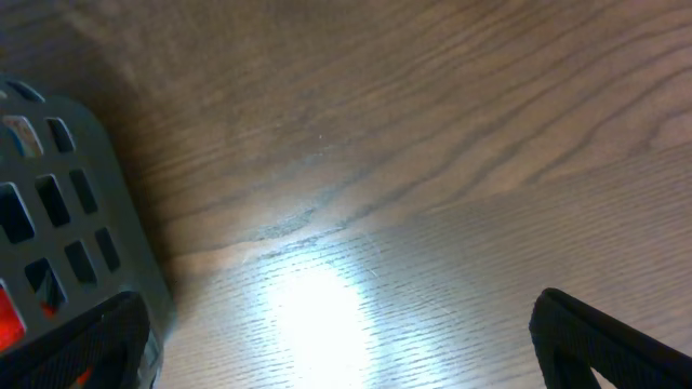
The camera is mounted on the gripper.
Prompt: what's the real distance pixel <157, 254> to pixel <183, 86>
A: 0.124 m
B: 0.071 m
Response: A

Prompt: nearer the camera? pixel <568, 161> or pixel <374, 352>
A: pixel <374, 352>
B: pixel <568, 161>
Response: B

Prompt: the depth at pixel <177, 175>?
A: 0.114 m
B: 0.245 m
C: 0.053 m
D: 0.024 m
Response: B

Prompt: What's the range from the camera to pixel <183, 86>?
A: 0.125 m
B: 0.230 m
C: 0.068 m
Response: B

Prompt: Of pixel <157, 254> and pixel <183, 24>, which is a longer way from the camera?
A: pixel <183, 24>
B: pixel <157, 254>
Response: B

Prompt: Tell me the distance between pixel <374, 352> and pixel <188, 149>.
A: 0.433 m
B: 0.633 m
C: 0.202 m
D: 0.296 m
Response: C

